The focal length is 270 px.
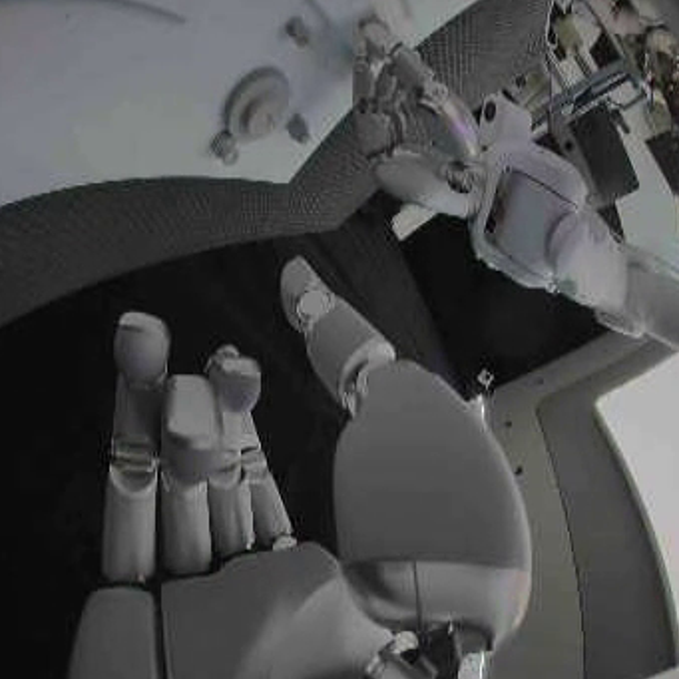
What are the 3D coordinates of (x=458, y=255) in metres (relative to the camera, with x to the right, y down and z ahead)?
(1.263, -0.725, 2.700)

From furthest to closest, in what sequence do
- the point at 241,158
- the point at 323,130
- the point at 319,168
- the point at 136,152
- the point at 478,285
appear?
the point at 478,285, the point at 319,168, the point at 323,130, the point at 241,158, the point at 136,152

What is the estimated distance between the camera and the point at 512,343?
2.674 meters

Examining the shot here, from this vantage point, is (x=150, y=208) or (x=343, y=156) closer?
(x=150, y=208)

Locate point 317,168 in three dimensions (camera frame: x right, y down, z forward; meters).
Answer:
(-0.029, -0.219, 0.401)

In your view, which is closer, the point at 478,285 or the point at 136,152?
the point at 136,152

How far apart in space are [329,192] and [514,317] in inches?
111.18

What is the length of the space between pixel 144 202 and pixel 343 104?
0.781 ft

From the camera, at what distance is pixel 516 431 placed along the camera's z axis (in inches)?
85.43

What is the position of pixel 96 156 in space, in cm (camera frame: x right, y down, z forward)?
(-15.7, -11.0, 12.1)

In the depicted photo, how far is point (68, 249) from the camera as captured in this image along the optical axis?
152mm

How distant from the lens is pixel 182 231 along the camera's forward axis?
0.283m

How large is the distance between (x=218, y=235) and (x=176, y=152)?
0.610 feet

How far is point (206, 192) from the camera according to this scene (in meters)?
0.260

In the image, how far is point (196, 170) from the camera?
21.7cm

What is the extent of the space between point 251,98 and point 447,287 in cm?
293.4

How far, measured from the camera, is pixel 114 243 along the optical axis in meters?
0.200

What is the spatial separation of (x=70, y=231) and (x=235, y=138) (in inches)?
6.11

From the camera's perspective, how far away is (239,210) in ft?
1.138

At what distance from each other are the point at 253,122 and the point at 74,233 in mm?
168

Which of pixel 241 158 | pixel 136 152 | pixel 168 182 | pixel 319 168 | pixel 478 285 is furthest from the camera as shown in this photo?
pixel 478 285

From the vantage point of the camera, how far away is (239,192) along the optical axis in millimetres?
311
